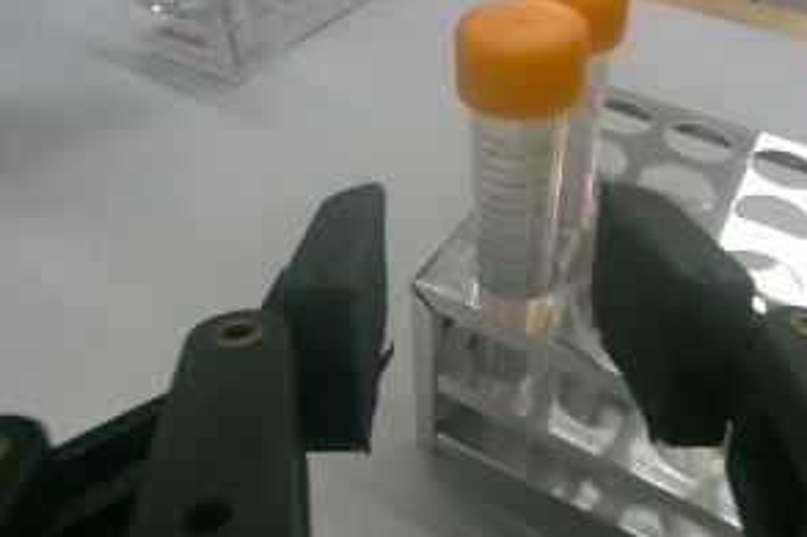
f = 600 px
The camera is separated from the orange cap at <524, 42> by 8.7 centimeters.
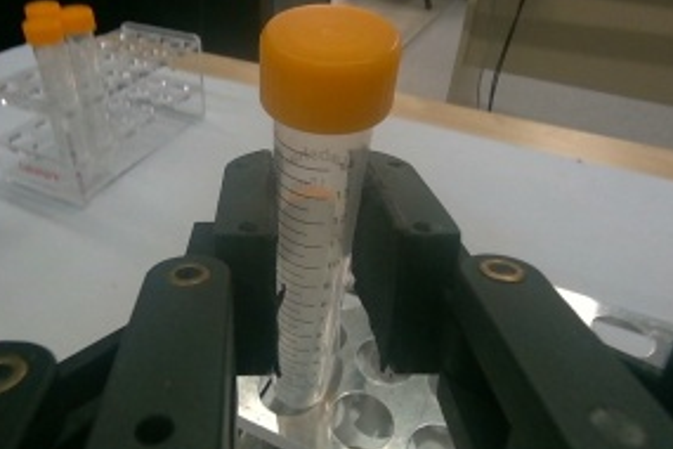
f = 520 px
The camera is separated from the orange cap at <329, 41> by 6.6 centimeters.
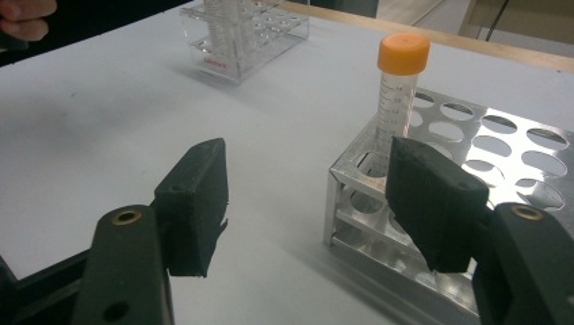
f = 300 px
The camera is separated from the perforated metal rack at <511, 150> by 15.8 centimeters.
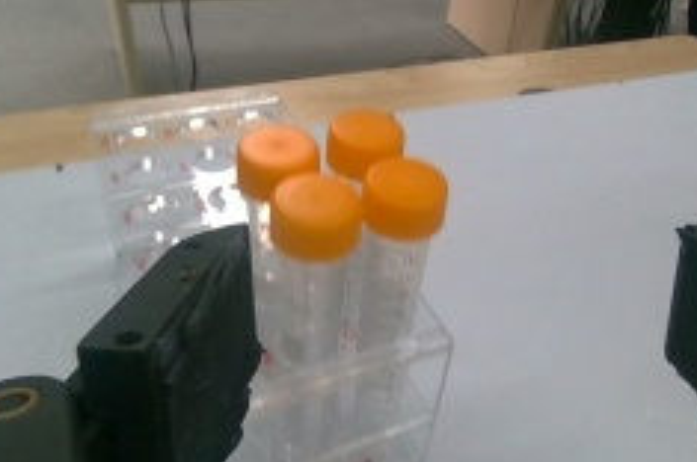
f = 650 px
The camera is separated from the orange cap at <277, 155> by 15.9 centimeters.
